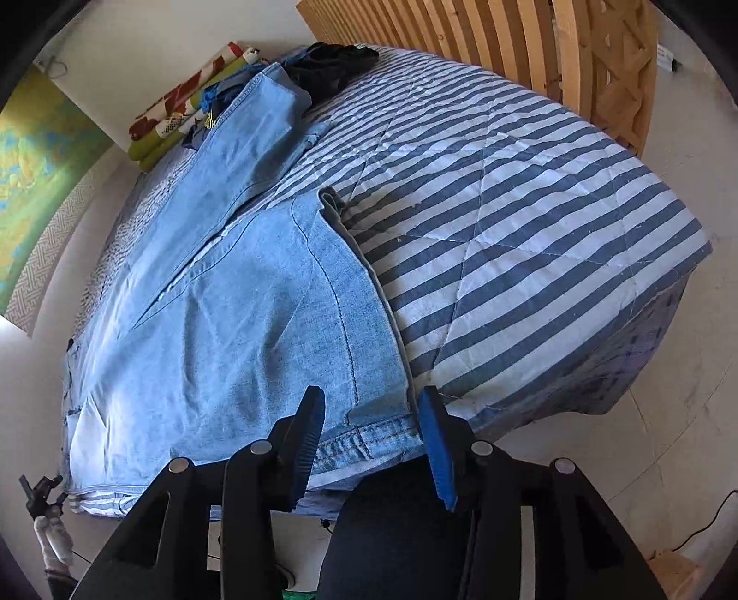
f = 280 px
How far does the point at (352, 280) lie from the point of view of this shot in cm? ~18.3 cm
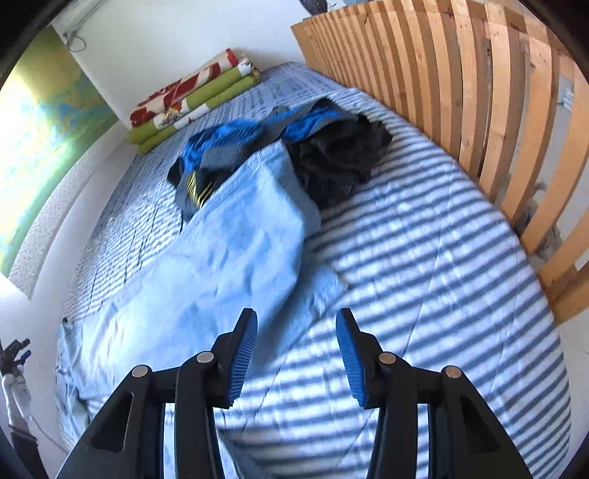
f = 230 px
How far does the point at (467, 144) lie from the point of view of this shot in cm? ~24.1 cm
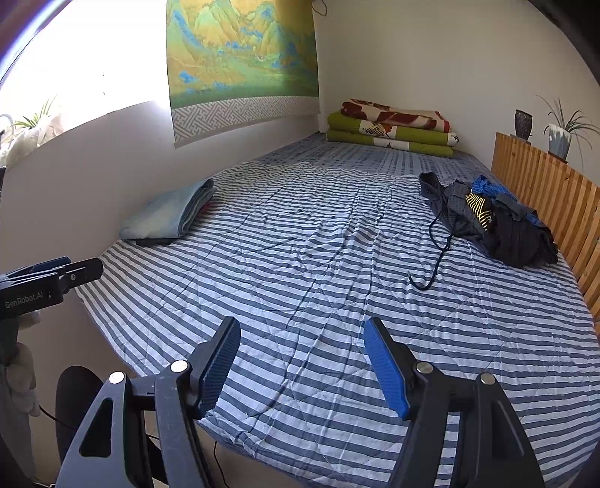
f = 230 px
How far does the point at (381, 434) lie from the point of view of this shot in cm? ~19.4 cm
